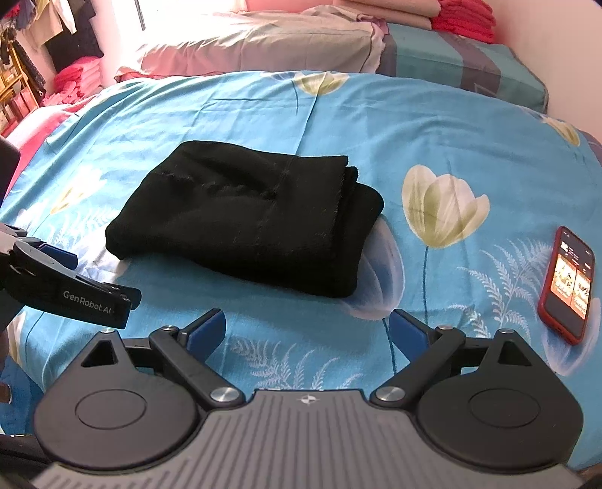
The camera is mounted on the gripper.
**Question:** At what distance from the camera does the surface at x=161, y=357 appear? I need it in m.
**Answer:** 0.073 meters

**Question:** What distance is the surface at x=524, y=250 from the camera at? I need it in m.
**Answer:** 0.236 meters

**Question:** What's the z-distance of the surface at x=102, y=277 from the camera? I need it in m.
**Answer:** 0.253 meters

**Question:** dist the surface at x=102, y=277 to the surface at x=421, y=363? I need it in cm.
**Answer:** 31.8 centimeters

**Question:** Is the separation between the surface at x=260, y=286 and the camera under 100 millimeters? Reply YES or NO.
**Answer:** NO

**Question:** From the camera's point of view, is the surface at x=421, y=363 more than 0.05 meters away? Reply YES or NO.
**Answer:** YES

